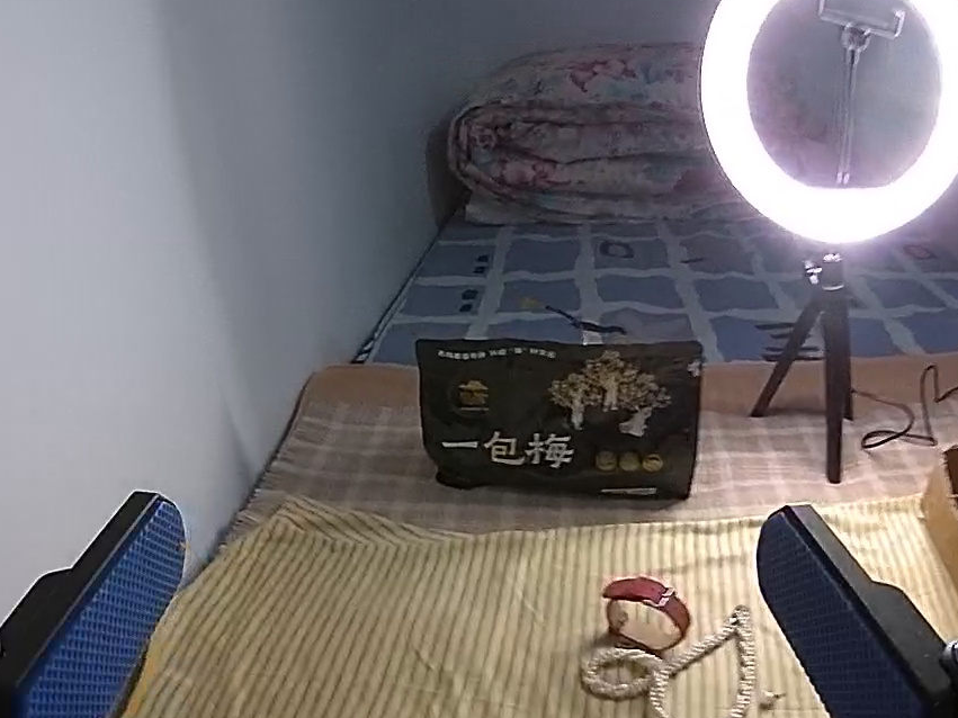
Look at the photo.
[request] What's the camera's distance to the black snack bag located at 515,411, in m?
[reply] 0.582 m.
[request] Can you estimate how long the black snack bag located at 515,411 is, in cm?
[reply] 23.7 cm.
